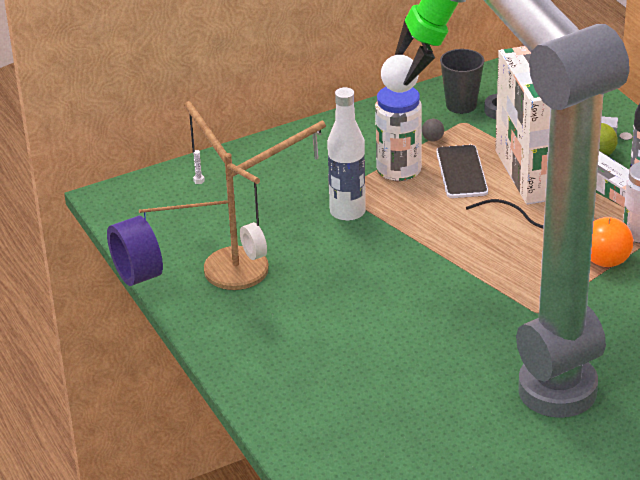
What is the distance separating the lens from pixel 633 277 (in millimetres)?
2888

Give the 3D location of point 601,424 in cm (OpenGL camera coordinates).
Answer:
(40.3, -26.4, -262.1)

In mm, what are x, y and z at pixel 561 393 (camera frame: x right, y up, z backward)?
(346, -220, -2624)

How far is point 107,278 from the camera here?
3445 mm

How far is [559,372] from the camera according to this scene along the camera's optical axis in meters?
2.59

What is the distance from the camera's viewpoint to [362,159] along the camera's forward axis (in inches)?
117.10

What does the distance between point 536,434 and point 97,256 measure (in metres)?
1.10

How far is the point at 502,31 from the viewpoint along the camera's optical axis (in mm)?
3581

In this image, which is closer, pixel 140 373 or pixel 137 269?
pixel 137 269

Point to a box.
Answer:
(521, 125)

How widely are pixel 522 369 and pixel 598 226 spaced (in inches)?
12.93

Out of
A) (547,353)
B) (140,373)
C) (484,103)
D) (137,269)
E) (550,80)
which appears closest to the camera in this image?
(550,80)

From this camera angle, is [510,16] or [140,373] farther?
[140,373]

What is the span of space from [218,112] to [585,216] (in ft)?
3.54

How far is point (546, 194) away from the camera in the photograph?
8.057 feet

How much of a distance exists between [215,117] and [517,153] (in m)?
0.61

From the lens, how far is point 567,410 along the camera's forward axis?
103.24 inches

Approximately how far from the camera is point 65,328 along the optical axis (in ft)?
11.36
